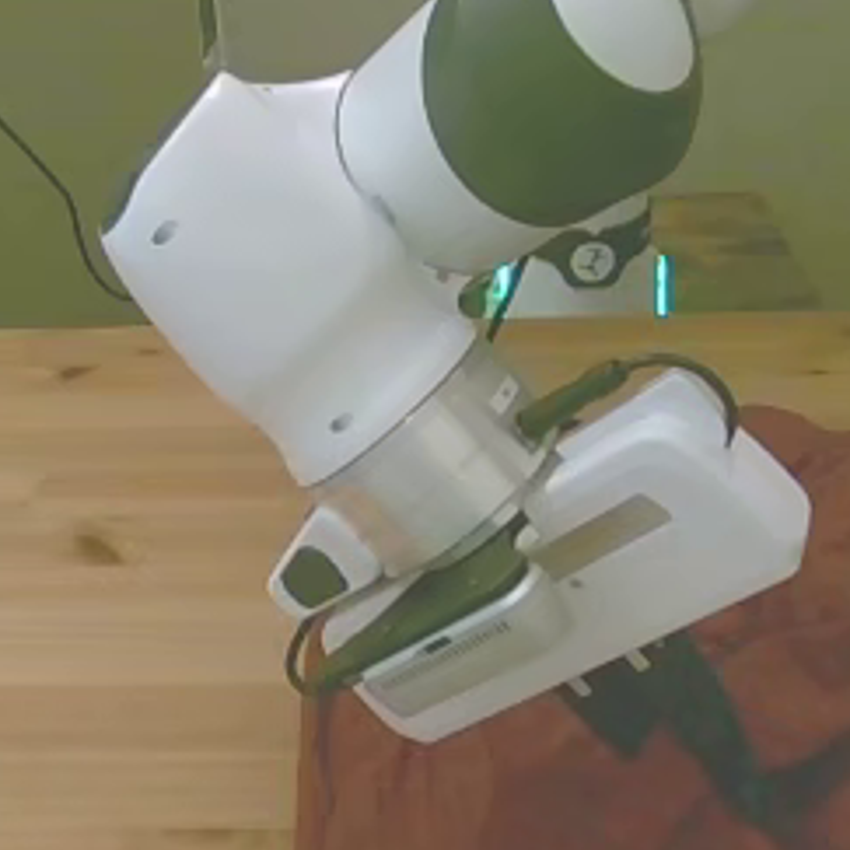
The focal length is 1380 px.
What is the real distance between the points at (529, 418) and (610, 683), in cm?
12.0
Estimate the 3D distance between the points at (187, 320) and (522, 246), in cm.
12.6
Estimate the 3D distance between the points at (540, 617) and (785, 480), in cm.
10.3
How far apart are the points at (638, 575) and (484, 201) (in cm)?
14.2
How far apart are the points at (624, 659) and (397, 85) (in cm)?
22.7
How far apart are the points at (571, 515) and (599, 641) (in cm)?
5.6
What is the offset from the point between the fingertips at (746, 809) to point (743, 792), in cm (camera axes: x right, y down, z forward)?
-0.6, -1.2, -1.9
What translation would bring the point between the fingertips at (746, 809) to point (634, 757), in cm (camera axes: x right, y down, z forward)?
-4.6, -2.3, -0.7
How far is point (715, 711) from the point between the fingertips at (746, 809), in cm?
5.2
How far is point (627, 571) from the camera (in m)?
0.489
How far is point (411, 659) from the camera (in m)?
0.554
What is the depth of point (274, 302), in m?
0.459
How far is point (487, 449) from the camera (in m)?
0.478
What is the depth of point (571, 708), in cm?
54.5
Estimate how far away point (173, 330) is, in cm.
47.9
